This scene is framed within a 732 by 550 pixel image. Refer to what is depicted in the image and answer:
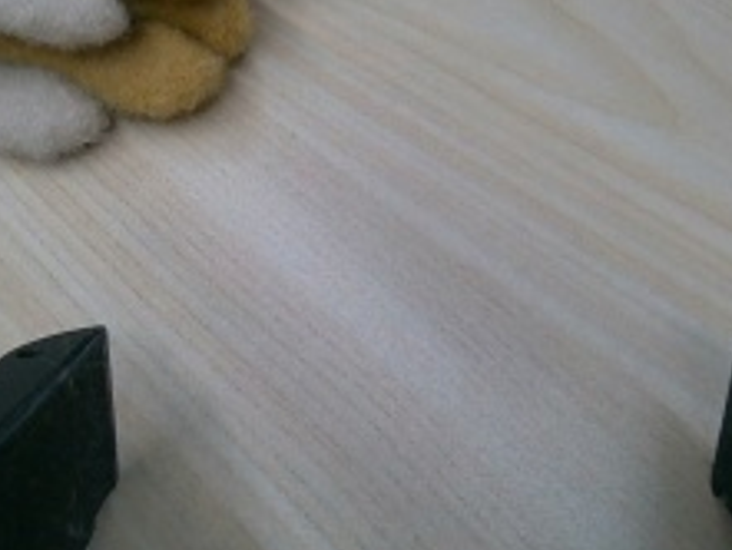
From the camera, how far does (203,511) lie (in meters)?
0.097

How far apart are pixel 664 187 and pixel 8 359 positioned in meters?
0.108

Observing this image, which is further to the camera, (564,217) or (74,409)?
(564,217)

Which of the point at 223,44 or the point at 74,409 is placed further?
the point at 223,44

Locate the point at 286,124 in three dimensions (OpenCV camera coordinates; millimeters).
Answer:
(-15, -28, 134)

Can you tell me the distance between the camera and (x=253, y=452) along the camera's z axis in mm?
101

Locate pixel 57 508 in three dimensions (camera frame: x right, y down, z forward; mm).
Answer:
(-31, 23, 70)

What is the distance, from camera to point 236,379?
107mm

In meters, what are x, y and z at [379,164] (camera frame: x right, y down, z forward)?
(0.002, -0.020, 0.130)

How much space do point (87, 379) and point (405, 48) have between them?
96mm

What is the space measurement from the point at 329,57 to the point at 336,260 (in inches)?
1.84

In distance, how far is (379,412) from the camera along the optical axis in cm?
10.5

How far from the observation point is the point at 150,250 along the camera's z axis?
0.119 metres

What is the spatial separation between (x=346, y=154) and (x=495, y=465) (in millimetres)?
61

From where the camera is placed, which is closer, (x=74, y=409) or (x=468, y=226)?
(x=74, y=409)

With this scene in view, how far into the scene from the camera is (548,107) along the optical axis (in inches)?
5.42

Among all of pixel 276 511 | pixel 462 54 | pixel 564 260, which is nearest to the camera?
pixel 276 511

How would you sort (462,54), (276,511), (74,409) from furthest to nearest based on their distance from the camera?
(462,54) > (276,511) > (74,409)

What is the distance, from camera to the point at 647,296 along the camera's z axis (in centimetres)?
11.7

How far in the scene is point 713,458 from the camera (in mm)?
103

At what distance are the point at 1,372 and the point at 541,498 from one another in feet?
0.232

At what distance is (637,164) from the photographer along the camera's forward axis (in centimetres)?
13.1

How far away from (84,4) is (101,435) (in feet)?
0.237
